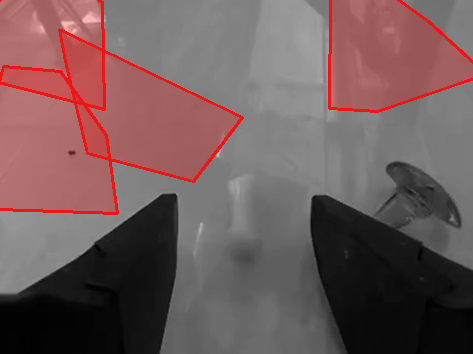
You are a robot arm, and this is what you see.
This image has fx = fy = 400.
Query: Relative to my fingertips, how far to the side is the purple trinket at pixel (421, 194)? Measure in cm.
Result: 5.0 centimetres right.
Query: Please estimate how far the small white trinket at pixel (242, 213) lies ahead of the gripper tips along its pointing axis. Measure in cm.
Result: About 0.9 centimetres.
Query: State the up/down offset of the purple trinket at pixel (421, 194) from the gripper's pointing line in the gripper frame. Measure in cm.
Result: 0.3 centimetres up.
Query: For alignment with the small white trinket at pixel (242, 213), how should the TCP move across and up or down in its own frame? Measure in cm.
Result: 0.0 centimetres left, 0.5 centimetres down.
